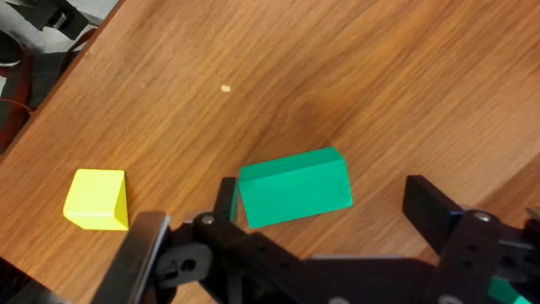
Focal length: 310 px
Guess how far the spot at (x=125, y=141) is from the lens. Approx. 7.6 in
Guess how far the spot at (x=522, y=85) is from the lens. Approx. 7.6 in
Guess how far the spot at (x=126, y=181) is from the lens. Approx. 7.9 in
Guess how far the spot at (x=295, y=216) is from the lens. Approx. 7.0 in
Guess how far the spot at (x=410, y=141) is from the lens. Approx. 7.9 in
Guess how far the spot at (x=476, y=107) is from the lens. Approx. 7.8 in
